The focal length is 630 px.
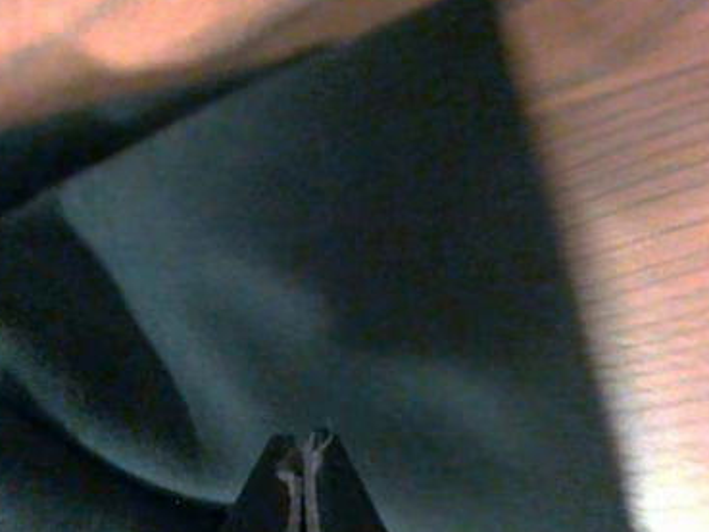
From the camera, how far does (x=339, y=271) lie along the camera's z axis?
0.148 m

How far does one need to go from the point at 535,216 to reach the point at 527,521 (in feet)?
0.250

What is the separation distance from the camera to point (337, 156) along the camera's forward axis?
0.464 feet

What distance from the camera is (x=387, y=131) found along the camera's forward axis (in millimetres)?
138

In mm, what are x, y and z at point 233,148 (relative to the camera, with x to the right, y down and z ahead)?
(-28, -27, 143)

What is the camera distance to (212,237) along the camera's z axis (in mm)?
150

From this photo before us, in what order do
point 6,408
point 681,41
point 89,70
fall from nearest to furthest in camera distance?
point 681,41, point 89,70, point 6,408

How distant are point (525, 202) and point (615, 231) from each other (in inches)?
0.75

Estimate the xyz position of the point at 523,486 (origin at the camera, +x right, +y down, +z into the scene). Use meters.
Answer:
(0.040, 0.053, 0.155)

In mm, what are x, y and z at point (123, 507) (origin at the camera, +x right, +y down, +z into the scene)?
(-66, 69, 175)

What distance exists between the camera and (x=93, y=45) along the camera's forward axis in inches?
5.68

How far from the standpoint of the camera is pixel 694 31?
122mm

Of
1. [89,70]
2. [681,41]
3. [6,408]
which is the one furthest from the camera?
[6,408]

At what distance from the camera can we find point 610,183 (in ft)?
0.433

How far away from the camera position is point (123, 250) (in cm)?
15.7

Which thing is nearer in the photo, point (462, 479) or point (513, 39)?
point (513, 39)

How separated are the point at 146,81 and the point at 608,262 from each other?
11.2 cm

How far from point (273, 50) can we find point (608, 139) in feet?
0.239

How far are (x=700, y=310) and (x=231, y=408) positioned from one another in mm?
113

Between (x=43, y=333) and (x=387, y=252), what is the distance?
9.8 cm

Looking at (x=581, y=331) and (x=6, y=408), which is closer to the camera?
(x=581, y=331)

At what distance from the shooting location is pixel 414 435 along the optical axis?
0.513 feet

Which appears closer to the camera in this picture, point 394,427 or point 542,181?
point 542,181
